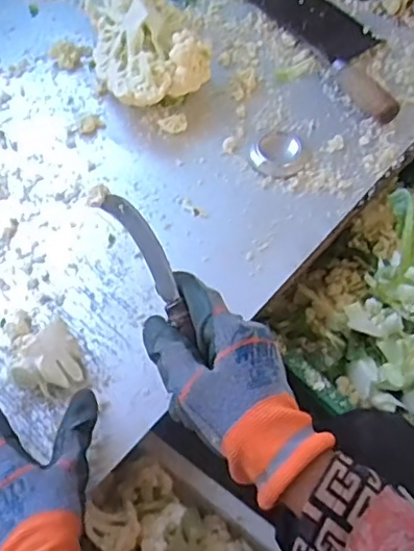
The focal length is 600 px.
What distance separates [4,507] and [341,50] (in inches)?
22.20

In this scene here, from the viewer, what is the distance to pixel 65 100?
0.67m

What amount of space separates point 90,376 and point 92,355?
19mm

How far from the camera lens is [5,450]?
43.6 cm

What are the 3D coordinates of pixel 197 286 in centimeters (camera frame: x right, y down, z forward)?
(-0.6, 0.7, 39.4)

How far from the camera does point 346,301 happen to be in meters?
0.61

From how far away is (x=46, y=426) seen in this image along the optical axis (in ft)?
1.64

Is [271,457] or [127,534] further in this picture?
[127,534]

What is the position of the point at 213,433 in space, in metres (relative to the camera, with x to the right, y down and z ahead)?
(0.004, 0.092, 0.355)

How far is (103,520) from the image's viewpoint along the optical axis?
0.50 meters

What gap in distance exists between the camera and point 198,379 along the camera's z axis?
1.178ft

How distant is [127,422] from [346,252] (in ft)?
0.97

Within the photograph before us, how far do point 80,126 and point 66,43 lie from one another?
0.13 metres

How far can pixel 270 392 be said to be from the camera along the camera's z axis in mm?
366

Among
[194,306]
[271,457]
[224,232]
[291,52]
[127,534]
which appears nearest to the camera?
[271,457]

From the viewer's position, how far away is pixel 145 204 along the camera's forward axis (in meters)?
0.60

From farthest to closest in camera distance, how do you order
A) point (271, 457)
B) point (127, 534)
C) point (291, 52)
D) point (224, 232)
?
point (291, 52) > point (224, 232) > point (127, 534) > point (271, 457)

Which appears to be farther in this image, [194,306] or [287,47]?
[287,47]

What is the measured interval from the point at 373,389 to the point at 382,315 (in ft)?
0.24

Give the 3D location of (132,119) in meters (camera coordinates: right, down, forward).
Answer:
(-0.082, -0.174, 0.652)

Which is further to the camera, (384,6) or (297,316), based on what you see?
(384,6)

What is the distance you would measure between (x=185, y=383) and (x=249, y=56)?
1.515ft

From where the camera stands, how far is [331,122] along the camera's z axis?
0.64 metres
